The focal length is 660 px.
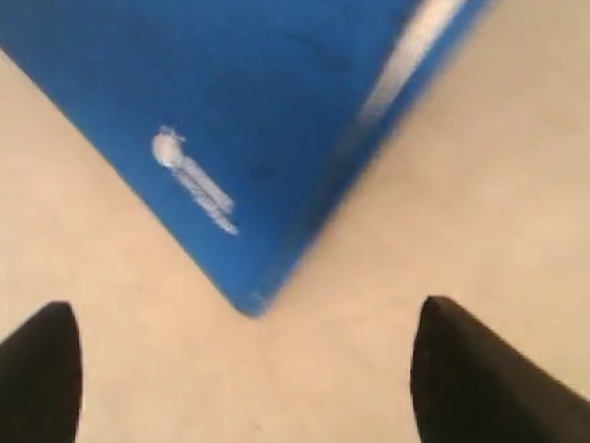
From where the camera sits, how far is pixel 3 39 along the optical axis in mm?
273

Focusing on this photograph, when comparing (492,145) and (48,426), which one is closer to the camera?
(48,426)

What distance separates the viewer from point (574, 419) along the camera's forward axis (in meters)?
0.083

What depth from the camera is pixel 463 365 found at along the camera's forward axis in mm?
95

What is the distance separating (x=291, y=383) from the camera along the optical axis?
17.7 centimetres

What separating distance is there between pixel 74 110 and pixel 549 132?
0.533ft

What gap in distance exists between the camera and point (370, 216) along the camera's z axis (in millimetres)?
179

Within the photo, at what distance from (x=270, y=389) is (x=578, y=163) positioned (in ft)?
0.311

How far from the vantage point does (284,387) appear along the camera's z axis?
178 millimetres

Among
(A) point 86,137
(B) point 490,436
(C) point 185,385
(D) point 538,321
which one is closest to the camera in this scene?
(B) point 490,436

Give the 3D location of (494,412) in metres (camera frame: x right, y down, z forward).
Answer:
(0.024, 0.023, 0.084)

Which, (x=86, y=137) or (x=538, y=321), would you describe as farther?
(x=86, y=137)

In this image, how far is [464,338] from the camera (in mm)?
102

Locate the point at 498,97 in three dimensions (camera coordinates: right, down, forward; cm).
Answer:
(5.1, -3.2, 17.1)

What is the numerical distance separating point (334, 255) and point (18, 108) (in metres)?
0.155

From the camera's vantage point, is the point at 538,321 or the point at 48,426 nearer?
the point at 48,426

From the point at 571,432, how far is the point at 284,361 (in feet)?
0.348

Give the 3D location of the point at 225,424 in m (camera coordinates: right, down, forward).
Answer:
(-0.019, 0.054, 0.182)

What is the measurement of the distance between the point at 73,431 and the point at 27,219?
152 mm

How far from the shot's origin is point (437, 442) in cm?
9.9

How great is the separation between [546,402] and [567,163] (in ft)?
0.290

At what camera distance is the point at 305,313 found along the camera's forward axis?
0.180 m

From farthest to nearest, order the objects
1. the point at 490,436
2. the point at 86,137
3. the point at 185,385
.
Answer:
the point at 86,137 > the point at 185,385 > the point at 490,436
